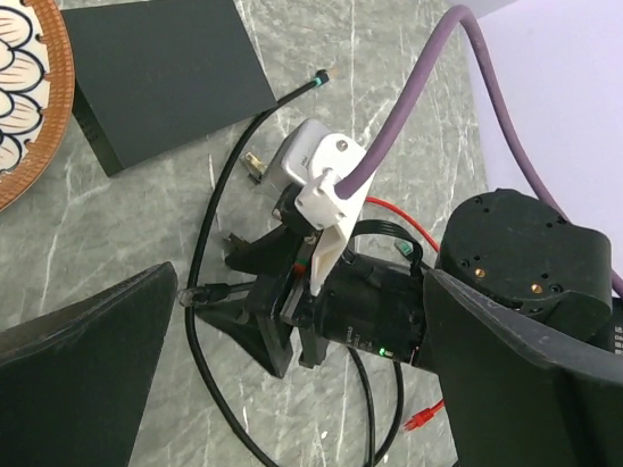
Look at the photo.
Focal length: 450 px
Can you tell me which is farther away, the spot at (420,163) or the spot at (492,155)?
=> spot at (492,155)
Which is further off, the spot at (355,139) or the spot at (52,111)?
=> spot at (355,139)
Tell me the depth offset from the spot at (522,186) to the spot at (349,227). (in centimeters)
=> -59.6
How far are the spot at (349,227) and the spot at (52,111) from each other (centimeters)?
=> 17.7
